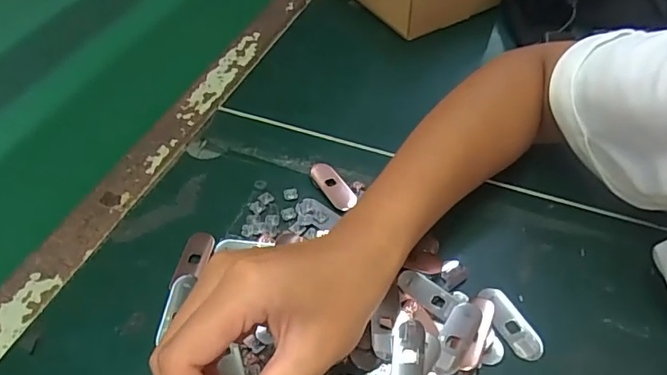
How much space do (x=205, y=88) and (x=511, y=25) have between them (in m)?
0.32

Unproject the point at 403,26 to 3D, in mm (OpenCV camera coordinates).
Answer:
(71, -164, 505)

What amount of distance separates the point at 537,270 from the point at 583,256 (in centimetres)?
3.5

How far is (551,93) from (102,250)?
32.9 centimetres

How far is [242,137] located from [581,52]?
263 millimetres

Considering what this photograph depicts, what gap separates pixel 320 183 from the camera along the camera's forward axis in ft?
1.25

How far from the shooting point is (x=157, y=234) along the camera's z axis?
359mm

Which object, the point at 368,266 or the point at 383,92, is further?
the point at 383,92

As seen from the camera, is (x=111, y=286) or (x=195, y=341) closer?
(x=195, y=341)

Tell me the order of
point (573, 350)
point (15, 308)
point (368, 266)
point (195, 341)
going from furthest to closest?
point (15, 308)
point (573, 350)
point (368, 266)
point (195, 341)

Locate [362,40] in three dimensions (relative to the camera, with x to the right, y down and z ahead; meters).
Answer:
(0.030, -0.151, 0.512)

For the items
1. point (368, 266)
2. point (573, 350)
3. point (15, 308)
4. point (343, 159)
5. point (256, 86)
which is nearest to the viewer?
point (368, 266)

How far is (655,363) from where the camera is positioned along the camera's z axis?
29.2 cm

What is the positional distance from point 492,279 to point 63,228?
308mm

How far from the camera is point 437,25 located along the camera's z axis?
518 millimetres

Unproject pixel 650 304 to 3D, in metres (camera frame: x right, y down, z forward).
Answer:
(0.200, 0.074, 0.314)

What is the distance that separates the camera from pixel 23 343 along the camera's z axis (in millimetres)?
306

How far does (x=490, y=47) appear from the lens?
51.7cm

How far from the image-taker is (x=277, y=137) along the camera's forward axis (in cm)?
42.5

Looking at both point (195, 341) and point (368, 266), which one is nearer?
point (195, 341)

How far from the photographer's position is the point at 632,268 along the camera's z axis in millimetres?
332

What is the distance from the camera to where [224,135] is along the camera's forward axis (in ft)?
1.39

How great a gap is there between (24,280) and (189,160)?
143 mm
